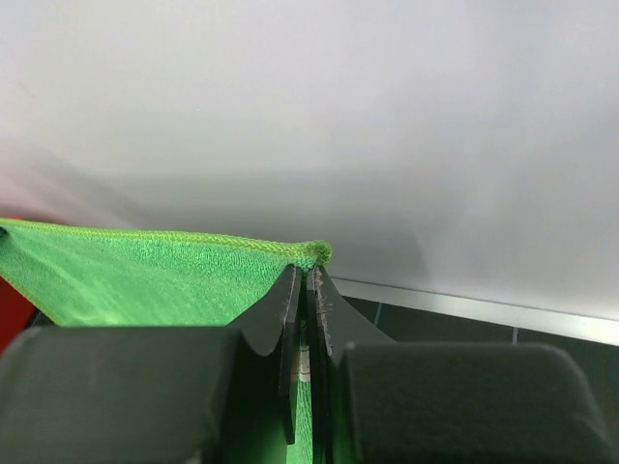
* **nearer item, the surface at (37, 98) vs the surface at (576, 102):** the surface at (576, 102)
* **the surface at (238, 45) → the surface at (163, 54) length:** 4.1 cm
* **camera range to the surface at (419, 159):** 18.3 cm
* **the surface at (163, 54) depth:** 17.2 cm
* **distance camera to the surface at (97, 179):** 32.4 cm
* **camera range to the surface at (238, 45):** 15.6 cm
